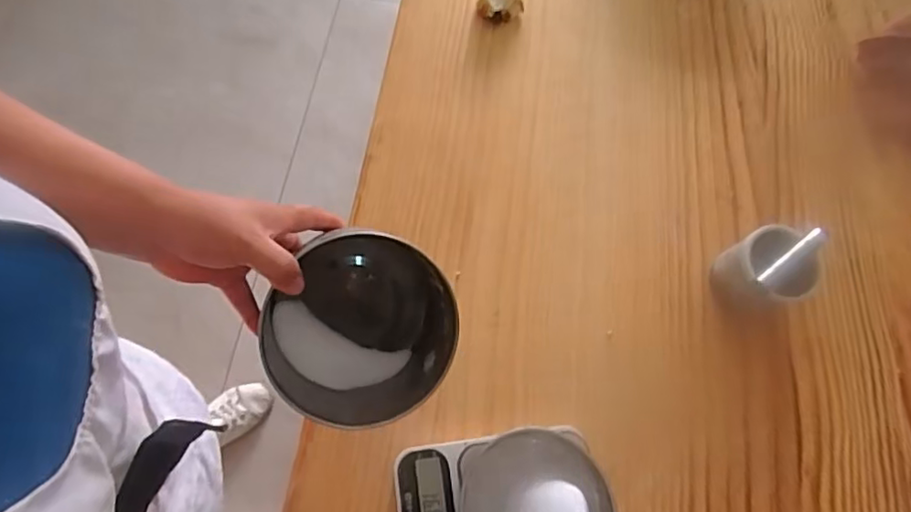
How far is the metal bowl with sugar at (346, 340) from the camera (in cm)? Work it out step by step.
Endpoints: (258, 328), (460, 328)
Actual span ≈ 15.6 cm
Span in pixels = 460 − 258 = 202 px
Focal length ≈ 610 px
Depth = focal length × actual span ÷ span in pixels = 610 × 15.6 ÷ 202 = 47.1 cm
